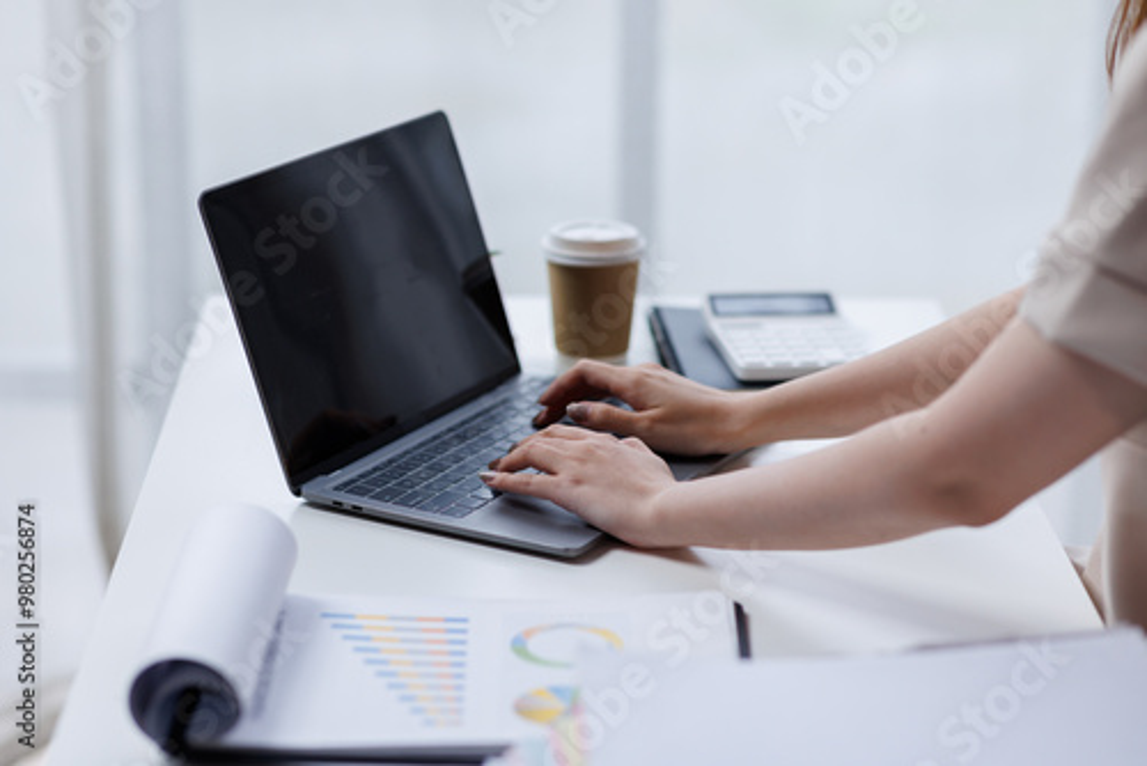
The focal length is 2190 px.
A ruler laid along the paper coffee cup at pixel (x=592, y=285) would read about 12 centimeters.
The true width of the paper coffee cup at pixel (x=592, y=285) is 7 centimeters.
Taking its longest dimension, the coffee cup lid at pixel (x=592, y=244) measures about 9 centimeters.
